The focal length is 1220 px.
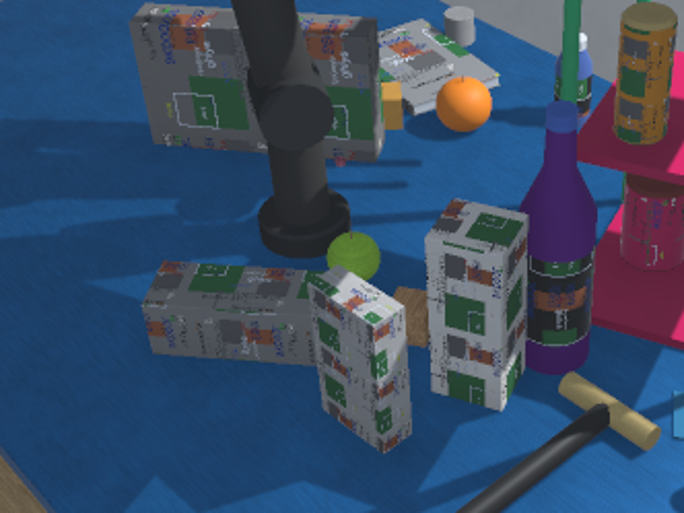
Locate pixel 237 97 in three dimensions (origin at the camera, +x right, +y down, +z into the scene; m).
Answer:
(-0.134, -0.206, 1.590)

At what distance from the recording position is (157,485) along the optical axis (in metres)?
1.188

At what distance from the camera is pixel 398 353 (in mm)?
1135

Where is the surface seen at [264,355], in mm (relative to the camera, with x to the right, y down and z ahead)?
(-82, 106, 1305)

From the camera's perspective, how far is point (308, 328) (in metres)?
1.268

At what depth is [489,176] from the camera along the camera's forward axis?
1554mm

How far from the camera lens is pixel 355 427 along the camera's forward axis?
1.212m

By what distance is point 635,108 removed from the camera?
1.164m

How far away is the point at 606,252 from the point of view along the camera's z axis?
4.575ft

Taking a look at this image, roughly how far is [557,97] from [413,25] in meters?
0.331

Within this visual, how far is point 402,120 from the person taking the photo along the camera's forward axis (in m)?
1.649
